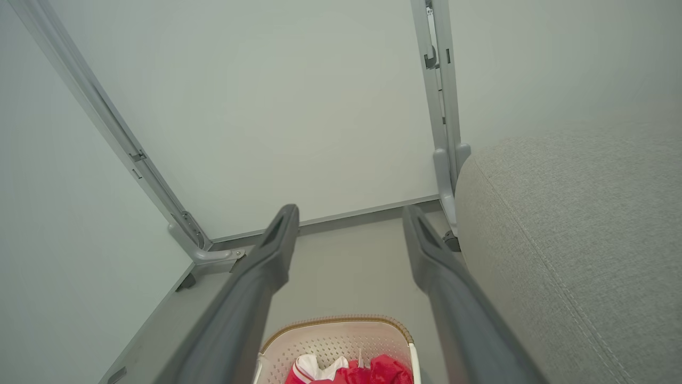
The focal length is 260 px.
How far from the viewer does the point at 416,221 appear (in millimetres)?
99

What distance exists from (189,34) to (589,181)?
0.92m

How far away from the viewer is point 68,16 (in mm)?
705

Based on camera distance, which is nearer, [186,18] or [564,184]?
[564,184]

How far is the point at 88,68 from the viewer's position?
77.3 cm

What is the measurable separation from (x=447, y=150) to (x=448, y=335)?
79.6 cm

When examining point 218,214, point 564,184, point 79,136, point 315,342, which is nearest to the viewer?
point 564,184

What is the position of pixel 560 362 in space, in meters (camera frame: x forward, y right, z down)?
(0.226, 0.200, 0.155)

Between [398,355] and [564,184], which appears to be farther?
[398,355]

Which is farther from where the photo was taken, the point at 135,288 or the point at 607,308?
the point at 135,288

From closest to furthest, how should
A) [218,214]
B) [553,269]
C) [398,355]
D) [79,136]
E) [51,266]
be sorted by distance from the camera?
[553,269]
[398,355]
[51,266]
[79,136]
[218,214]

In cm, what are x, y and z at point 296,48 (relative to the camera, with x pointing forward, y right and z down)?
(69.7, -11.5, -38.1)

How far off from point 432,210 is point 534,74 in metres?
0.48

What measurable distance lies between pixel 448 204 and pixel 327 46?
1.867 ft

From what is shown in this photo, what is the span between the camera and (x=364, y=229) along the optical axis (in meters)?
0.95

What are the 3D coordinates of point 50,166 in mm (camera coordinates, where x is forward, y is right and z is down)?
(625, -722, -61)

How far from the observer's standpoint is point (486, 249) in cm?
38.0

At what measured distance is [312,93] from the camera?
2.466ft

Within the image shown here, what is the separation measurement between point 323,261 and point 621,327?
751 mm

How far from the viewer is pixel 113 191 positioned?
758mm

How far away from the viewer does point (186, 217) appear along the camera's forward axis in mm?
1028

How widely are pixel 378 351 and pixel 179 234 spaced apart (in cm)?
78.8

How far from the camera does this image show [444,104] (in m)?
0.73
